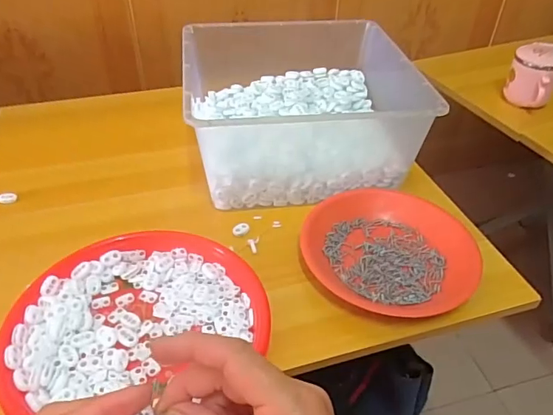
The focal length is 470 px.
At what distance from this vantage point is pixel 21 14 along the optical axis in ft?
2.815

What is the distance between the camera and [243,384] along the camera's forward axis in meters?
0.223

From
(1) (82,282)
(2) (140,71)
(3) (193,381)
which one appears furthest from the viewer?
(2) (140,71)

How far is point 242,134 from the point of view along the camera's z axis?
0.672 meters

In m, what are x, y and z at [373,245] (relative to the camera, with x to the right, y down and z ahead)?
(0.114, 0.045, 0.552)

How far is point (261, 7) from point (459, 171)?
0.882 meters

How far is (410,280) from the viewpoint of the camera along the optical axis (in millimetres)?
514

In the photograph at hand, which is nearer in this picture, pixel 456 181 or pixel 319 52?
pixel 319 52

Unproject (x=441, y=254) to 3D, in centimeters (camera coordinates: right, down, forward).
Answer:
(19.4, 5.5, 55.1)

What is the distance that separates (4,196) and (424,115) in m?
0.522

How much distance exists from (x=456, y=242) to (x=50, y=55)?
2.686ft

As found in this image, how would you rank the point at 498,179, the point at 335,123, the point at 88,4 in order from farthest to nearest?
the point at 498,179
the point at 88,4
the point at 335,123

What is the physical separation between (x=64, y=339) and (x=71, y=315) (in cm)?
2.5

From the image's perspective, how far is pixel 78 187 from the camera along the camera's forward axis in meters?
0.646

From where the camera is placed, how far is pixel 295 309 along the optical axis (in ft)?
1.619

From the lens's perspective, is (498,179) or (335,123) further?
(498,179)

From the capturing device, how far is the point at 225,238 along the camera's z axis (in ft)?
1.827

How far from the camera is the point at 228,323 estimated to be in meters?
0.463

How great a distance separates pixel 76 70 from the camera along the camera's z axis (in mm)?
950

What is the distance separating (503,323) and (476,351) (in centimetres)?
9.8

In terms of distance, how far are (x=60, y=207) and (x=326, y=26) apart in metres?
0.466

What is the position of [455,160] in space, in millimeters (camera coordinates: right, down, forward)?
(581, -152, 1525)

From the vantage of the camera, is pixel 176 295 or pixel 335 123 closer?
pixel 176 295
